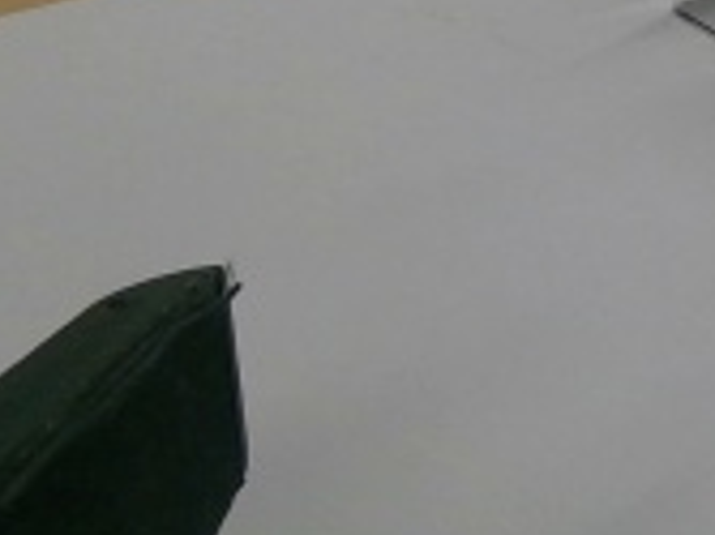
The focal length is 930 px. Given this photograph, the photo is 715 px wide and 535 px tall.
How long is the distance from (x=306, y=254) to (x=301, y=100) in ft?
0.275

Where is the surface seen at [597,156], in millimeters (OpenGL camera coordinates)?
(81, 38, -305)

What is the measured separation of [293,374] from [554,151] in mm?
121

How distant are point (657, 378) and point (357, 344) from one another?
80mm

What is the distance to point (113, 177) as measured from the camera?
319 mm

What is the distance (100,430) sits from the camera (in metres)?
0.075

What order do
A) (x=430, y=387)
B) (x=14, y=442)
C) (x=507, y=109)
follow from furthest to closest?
(x=507, y=109)
(x=430, y=387)
(x=14, y=442)

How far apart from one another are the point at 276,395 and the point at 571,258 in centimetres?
9.2

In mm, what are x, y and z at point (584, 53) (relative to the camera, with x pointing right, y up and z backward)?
(89, 84, -353)

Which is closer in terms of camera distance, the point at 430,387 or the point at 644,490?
the point at 644,490

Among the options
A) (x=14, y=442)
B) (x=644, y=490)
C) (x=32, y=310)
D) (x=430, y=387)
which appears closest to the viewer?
(x=14, y=442)

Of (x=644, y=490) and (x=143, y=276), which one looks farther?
(x=143, y=276)

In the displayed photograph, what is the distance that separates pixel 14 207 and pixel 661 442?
8.20 inches

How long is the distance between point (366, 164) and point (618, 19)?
0.139 meters

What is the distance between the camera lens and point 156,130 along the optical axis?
33.8 cm

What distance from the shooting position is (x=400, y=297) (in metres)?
0.264

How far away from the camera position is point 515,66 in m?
0.350

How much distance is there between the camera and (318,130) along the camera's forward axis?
33.0 centimetres

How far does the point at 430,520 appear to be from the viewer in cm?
21.1

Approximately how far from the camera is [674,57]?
34.6 cm

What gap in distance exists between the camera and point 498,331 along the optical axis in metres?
0.250

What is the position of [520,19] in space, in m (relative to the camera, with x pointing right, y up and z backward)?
(0.067, 0.103, -0.378)
